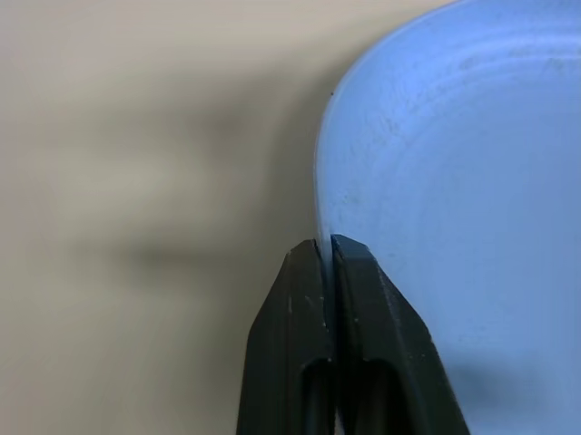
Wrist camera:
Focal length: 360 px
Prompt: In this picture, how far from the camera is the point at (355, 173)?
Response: 11.7 centimeters.

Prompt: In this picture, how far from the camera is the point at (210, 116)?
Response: 13.1 centimeters.

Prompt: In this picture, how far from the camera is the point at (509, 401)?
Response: 9.2 centimeters.

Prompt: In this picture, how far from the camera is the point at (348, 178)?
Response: 11.5 centimeters.

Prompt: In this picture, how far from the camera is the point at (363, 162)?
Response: 11.9 centimeters.

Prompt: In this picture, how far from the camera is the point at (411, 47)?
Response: 12.6 centimeters.

